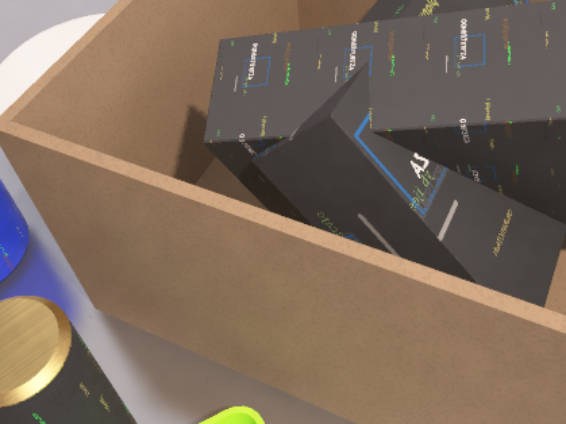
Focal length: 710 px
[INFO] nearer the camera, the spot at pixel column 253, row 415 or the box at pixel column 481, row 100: The box at pixel column 481, row 100
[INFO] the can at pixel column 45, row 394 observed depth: 12.0 in
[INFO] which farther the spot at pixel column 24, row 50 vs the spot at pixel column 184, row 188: The spot at pixel column 24, row 50
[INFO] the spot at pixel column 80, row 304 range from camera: 18.9 in
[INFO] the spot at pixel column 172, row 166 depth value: 19.4 in
